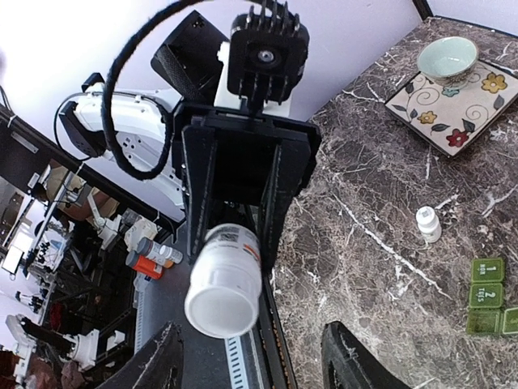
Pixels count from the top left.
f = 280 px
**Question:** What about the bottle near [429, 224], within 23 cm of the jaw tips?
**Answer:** No

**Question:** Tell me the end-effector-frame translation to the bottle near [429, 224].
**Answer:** 21.7 cm to the right, 7.1 cm down and 18.6 cm forward

